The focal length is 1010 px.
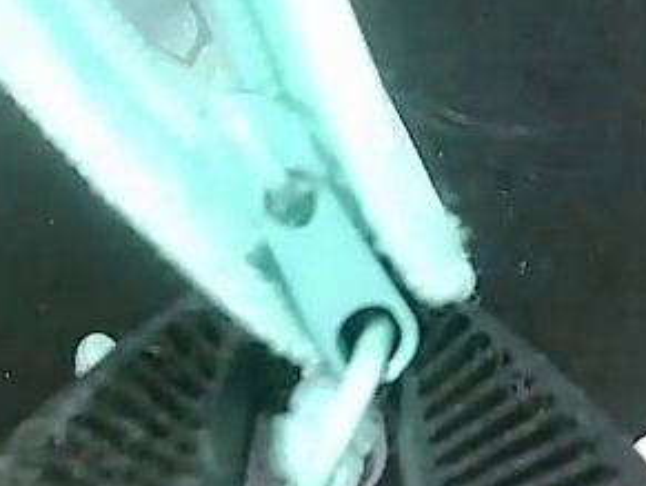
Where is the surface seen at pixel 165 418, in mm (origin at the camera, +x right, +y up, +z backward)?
(-15, -17, -102)

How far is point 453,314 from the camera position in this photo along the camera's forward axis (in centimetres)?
11.6

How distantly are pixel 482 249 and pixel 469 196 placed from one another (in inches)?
0.67

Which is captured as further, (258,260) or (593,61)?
(593,61)

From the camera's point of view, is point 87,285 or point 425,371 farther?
point 87,285

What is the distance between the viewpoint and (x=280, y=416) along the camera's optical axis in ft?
0.381

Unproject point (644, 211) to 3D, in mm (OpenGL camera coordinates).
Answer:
(106, 10, -326)

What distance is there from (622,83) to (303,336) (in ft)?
0.820

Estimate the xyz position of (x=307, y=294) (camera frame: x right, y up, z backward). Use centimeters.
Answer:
(-0.2, -0.6, -11.3)

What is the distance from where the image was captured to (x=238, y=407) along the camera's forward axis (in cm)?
11.1

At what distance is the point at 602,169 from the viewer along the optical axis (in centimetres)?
32.4

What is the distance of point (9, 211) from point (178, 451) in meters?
0.194

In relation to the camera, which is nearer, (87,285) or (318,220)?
(318,220)

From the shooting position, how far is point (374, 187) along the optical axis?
11.5 centimetres

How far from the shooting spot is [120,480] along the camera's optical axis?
0.095m

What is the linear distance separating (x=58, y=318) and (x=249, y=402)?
174mm

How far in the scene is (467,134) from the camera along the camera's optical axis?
31.4 centimetres

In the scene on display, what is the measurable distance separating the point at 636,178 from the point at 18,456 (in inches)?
10.52

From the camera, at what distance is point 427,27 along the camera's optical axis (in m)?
0.316

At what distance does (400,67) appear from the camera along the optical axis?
1.023ft

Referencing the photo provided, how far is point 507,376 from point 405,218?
2.2cm
